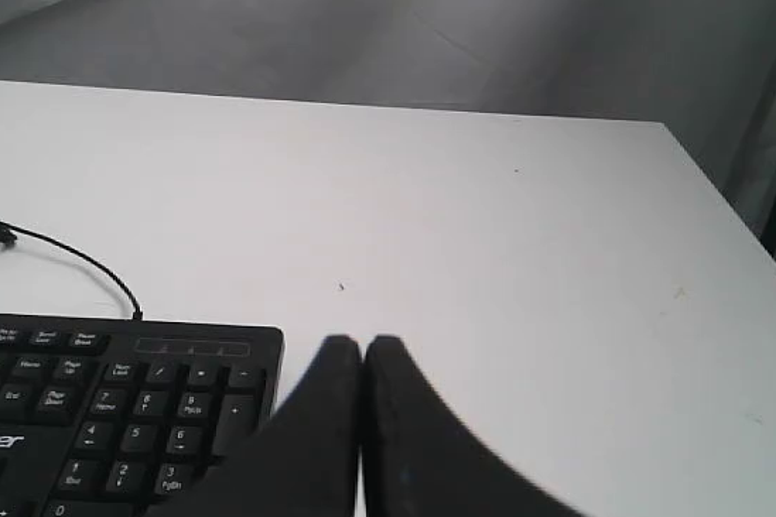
[request] Distance between end-effector fingertips and the keyboard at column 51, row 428? In metres, please.
[reply] ~0.252 metres
